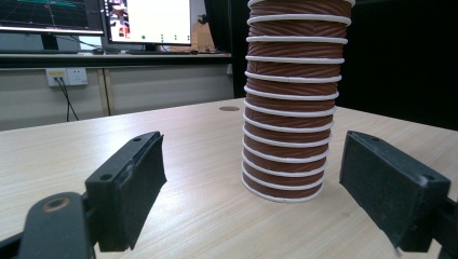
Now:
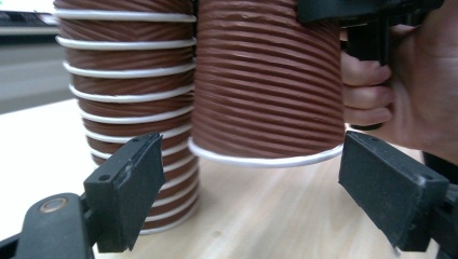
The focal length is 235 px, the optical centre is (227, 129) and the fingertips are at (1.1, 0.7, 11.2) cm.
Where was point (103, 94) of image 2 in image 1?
[277, 75]
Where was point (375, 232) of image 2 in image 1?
out of view
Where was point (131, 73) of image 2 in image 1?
[305, 60]
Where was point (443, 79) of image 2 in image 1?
out of view
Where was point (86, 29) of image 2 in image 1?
[279, 27]
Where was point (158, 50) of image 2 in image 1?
[327, 43]
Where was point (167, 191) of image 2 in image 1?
[302, 167]
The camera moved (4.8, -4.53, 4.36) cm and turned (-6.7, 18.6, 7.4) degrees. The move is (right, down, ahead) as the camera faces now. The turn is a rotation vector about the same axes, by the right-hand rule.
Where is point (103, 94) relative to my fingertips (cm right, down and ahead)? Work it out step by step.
In image 1: (277, 75)
Lens distortion: small
With the camera's turn undone = (277, 75) rotated by (6.7, -18.6, -7.4) degrees = (191, 45)
Parallax in x = 191 - 103 = 88 px
Pixels from centre = 191 - 227 = -36 px
Depth = (focal length · move right - pixels from centre · move ahead) / parallax = (235 · 4.8 - (-36) · 4.36) / 88 = (1128 - (-156.96)) / 88 = 1284.96 / 88 = 14.6 cm
Right of the camera = (x - centre x) · depth / focal length = (103 - 227) · 14.6 / 235 = -7.7 cm
Down from the camera = (y - centre y) · depth / focal length = (94 - 129) · 14.6 / 235 = -2.2 cm
From the fingertips = (right, down, depth) - fingertips = (-7.7, -2.2, 14.6) - (1.1, 0.7, 11.2) = (-8.8, -2.9, 3.4) cm
Between the fingers? no
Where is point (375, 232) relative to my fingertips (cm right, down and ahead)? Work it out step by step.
In image 1: out of view, so can't triangulate
Depth by eye ≈ 19.6 cm
Right of the camera ≈ 12.5 cm
Down from the camera ≈ 8.8 cm
From the fingertips = (right, down, depth) - fingertips = (12.5, 8.8, 19.6) - (1.1, 0.7, 11.2) = (11.4, 8.1, 8.4) cm
Between the fingers? no
